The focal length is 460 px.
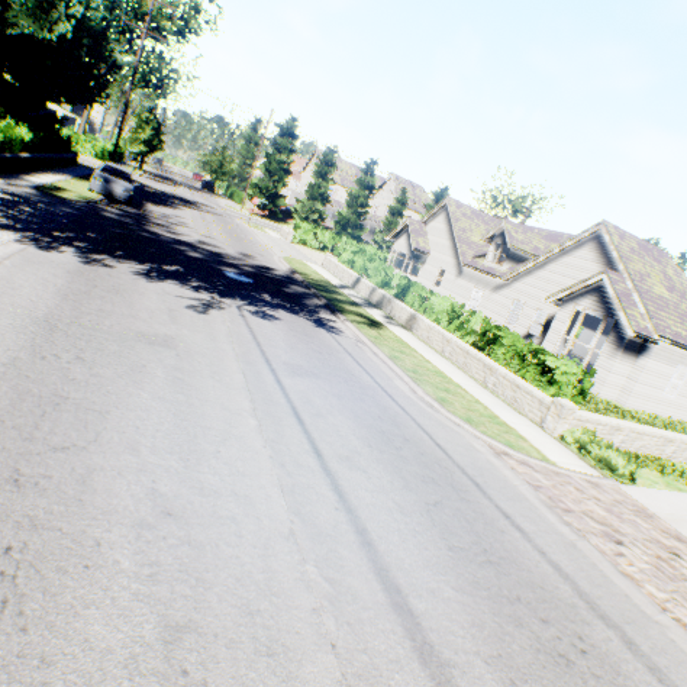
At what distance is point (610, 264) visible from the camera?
72.5ft

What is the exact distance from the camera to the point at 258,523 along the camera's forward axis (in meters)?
4.92

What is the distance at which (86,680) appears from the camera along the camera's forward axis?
10.0 feet

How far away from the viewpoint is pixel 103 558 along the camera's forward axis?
3911mm

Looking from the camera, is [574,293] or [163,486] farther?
[574,293]

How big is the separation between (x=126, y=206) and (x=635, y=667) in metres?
26.0

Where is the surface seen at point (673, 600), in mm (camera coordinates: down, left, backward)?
(3459, -4461, -6191)

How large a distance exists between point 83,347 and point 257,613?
17.0 feet

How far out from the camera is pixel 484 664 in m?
4.18

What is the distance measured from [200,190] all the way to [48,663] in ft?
234

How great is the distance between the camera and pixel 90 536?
407cm

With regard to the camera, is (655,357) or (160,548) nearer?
(160,548)

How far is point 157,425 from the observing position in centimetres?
599

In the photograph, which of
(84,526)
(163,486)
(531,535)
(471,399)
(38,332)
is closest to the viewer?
(84,526)

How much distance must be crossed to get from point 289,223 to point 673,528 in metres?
54.6

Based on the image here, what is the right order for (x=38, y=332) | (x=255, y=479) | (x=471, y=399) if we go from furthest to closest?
(x=471, y=399), (x=38, y=332), (x=255, y=479)

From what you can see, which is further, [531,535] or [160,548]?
[531,535]

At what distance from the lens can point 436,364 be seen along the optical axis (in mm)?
14416

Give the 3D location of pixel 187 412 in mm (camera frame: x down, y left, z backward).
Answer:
(933, 2124, -6557)

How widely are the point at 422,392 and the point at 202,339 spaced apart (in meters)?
5.13

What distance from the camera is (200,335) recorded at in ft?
31.7

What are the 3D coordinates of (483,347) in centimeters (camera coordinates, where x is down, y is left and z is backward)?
(10, -483, -1567)

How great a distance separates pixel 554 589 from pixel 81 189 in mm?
25755
